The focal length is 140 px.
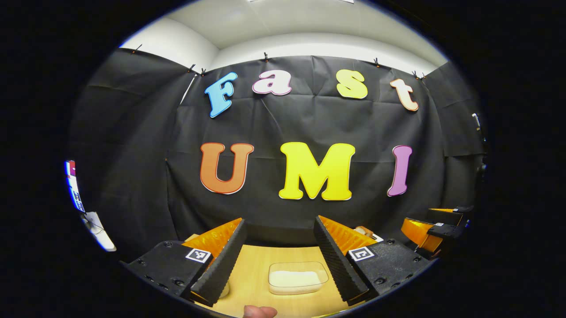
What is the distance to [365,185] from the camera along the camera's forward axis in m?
0.530

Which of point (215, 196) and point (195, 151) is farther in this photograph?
point (195, 151)

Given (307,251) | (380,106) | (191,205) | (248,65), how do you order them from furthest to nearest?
(248,65) > (191,205) > (307,251) > (380,106)

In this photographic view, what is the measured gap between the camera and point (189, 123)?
29.25 inches

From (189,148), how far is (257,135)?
1.488ft

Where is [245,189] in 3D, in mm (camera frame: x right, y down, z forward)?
(-175, 156, 639)

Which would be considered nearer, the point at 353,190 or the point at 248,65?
the point at 353,190

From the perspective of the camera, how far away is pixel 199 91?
2.549 feet

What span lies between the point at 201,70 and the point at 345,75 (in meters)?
1.103

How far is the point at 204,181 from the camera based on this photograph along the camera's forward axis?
0.673 metres

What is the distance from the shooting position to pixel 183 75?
68.2cm

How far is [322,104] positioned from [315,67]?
321 millimetres

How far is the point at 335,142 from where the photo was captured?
0.587 meters

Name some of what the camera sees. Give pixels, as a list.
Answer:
- monitor (73, 185)

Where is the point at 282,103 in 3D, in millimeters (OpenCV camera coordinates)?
(2, -324, 645)

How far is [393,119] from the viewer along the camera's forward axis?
48.4 cm

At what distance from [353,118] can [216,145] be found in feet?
2.386

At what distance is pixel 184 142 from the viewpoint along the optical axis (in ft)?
2.364
